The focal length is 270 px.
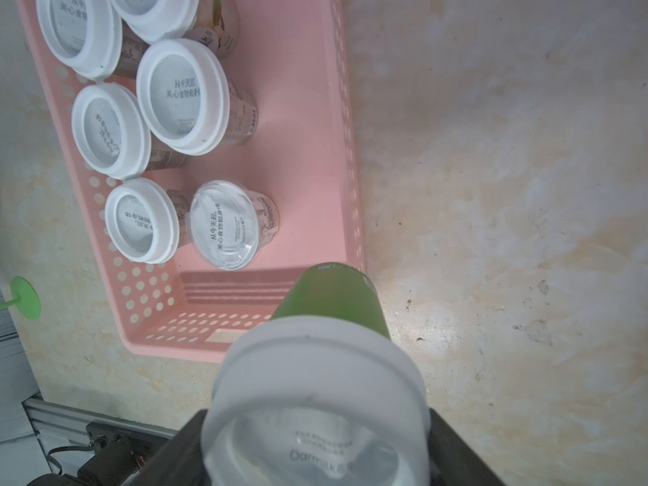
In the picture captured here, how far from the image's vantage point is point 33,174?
1.318 ft

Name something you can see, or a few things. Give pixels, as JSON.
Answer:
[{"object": "yogurt cup", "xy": [316, 379]}]

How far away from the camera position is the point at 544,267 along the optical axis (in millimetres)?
219

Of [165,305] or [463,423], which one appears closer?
[463,423]

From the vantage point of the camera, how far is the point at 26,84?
366mm

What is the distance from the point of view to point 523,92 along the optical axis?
0.662ft

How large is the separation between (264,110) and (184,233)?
13.3 centimetres

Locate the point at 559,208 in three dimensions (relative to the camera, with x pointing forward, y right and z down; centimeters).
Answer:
(20.9, 17.5, -2.4)

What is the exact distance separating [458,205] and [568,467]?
0.250 m

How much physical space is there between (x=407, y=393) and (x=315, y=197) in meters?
0.212

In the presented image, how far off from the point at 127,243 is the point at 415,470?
11.18 inches

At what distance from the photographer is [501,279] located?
23.0 centimetres

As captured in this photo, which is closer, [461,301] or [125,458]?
[461,301]

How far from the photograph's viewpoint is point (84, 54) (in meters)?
0.210

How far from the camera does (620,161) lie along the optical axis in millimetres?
193

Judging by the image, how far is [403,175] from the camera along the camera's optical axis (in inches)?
9.32

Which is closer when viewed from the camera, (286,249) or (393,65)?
(393,65)

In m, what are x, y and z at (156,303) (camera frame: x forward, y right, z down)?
(0.298, -0.189, 0.063)
